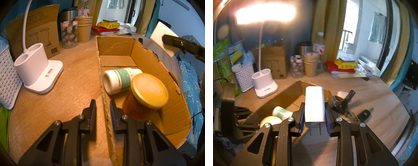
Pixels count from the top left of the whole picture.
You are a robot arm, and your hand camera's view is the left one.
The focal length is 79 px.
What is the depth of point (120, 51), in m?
0.224
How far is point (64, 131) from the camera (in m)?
0.063
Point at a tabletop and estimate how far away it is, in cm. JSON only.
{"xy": [71, 79], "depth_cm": 16.5}
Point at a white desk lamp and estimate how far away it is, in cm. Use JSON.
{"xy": [38, 71], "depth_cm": 13.4}
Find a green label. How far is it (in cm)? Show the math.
Pixel: (125, 78)
Edge pixels: (121, 68), (126, 90)
Span in the image = sqrt((126 - 121)**2 + (90 - 68)**2) = 23 px
True span ~ 3.7 cm
Distance = focal length * true span / span in the image = 79 * 3.7 / 23 = 12.7 cm
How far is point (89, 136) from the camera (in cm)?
9.8
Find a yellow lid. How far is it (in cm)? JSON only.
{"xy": [149, 90], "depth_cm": 7.8}
